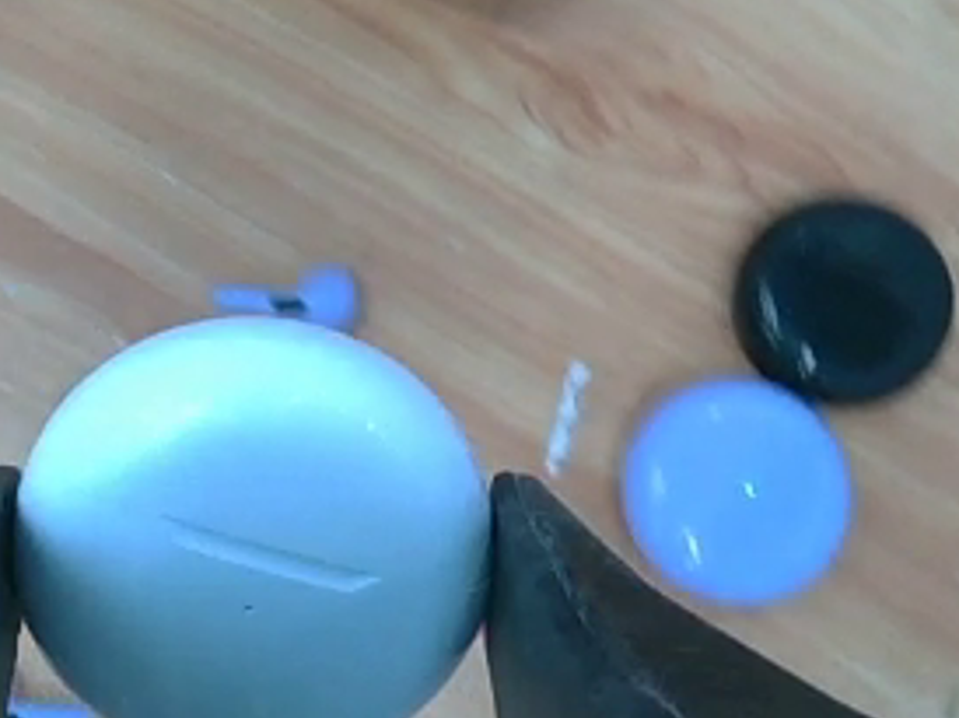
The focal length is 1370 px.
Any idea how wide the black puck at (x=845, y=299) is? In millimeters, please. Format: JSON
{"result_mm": 48}
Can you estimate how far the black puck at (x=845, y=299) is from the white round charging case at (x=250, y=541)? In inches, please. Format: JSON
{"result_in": 8.4}
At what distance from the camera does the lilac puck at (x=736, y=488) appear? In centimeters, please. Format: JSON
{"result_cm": 29.2}
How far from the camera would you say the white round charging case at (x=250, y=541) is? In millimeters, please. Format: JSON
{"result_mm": 128}
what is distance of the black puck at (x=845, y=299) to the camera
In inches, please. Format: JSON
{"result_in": 11.8}
